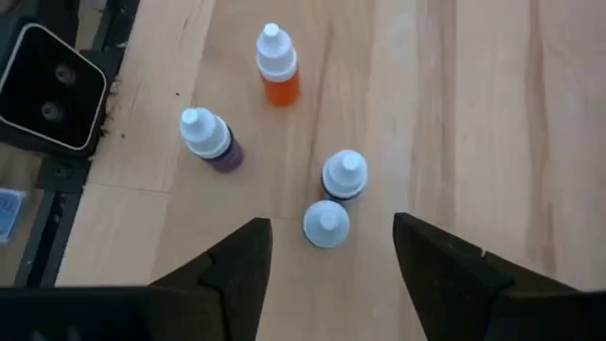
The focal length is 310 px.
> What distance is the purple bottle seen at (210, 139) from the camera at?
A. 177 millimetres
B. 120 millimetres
B
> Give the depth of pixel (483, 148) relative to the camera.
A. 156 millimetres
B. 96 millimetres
A
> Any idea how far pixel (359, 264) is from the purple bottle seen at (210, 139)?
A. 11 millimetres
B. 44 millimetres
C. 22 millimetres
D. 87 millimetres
D
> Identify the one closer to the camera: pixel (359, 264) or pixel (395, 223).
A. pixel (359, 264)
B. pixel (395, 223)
B
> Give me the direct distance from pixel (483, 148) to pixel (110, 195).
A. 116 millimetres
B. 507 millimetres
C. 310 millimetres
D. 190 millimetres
D
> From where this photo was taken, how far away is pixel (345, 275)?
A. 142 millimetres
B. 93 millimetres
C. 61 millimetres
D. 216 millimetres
A
